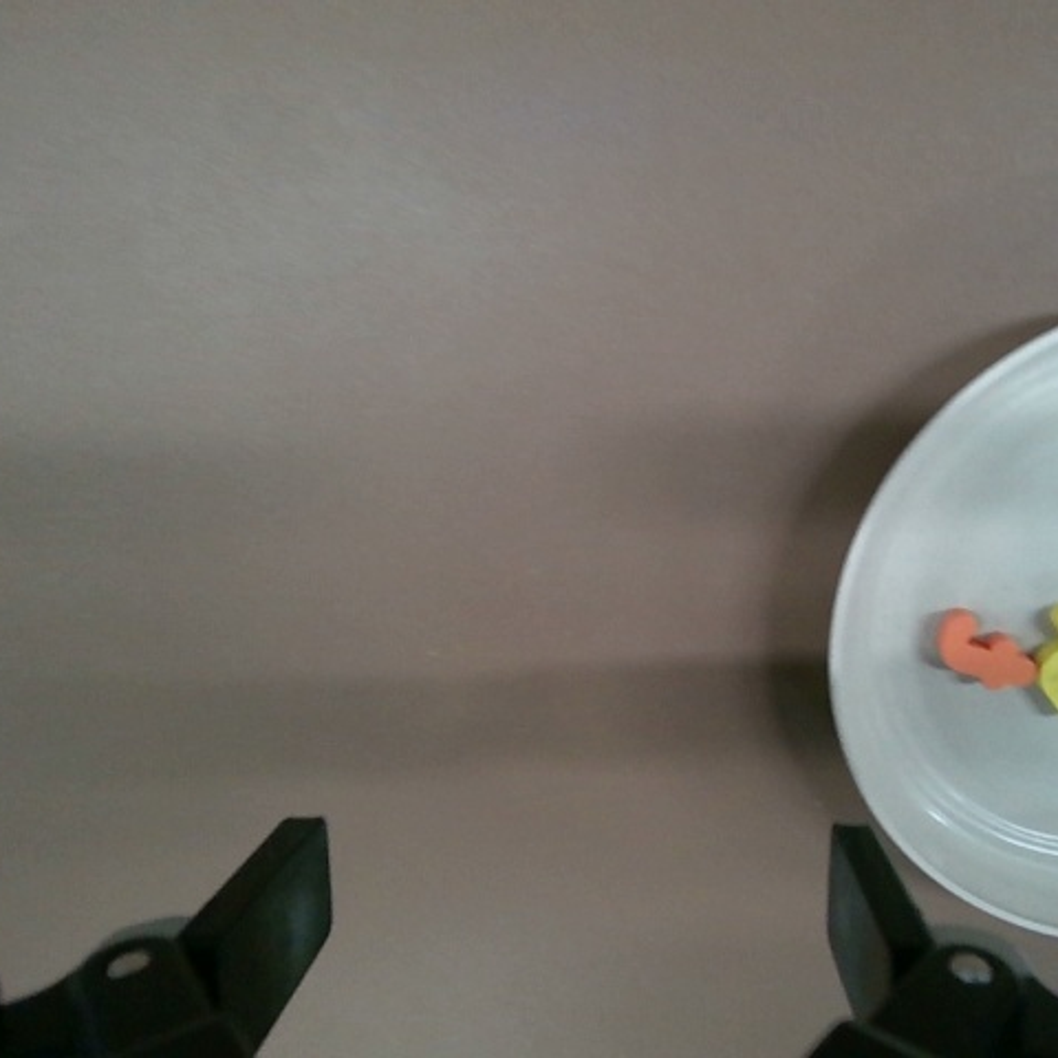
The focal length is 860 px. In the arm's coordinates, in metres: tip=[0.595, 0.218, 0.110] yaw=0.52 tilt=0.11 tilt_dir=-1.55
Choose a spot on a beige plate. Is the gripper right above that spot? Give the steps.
Beige plate: at (968, 486)
Where the gripper would land: (624, 643)
Error right in the image ≈ 0.102 m
Error up in the image ≈ 0.053 m
Image right, in the arm's axes = (cos(yaw), sin(yaw)) = (cos(0.52), sin(0.52)) = (0.868, 0.497)
Image up, in the arm's axes = (-sin(yaw), cos(yaw)) = (-0.497, 0.868)
Move = error right × image right + error up × image up = 0.102 × (0.868, 0.497) + 0.053 × (-0.497, 0.868) = (0.062, 0.097) m
New position = tip + move = (0.595, 0.218) + (0.062, 0.097) = (0.657, 0.315) m
Length of the move = √(0.062² + 0.097²) = 0.115 m
Lined up (within 0.02 m)? 0.115 ≥ 0.02, so no
